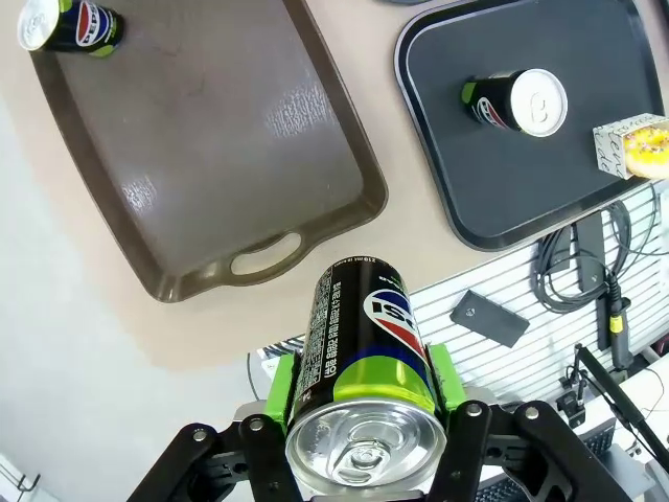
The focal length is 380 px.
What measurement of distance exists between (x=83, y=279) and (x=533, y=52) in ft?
2.014

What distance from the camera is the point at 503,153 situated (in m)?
0.366

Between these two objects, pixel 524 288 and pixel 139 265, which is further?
pixel 524 288

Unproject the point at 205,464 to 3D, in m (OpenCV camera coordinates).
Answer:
(-0.037, 0.061, 0.094)

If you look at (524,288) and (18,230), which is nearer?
(18,230)

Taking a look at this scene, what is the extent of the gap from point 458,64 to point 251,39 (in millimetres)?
203

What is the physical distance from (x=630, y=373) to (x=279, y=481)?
1041 mm

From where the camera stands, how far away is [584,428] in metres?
0.731

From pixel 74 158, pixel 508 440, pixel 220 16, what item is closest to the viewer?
pixel 508 440

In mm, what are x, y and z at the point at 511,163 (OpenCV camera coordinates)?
(191, -100, 371)

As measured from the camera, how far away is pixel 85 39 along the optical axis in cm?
24.2

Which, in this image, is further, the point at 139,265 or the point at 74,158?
the point at 139,265

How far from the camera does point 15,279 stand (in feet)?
1.462

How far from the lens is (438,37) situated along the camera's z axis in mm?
318

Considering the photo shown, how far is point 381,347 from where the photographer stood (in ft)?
0.406

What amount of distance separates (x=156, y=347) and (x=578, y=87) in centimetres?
61.7

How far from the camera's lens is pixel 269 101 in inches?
13.40

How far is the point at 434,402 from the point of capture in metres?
0.108

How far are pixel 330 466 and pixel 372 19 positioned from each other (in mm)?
359

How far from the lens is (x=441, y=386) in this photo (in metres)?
0.119

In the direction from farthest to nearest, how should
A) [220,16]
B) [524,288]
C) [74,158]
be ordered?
1. [524,288]
2. [74,158]
3. [220,16]

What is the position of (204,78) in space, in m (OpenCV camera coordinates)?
(-0.127, -0.173, 0.328)

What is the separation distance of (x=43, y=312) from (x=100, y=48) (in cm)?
47.5
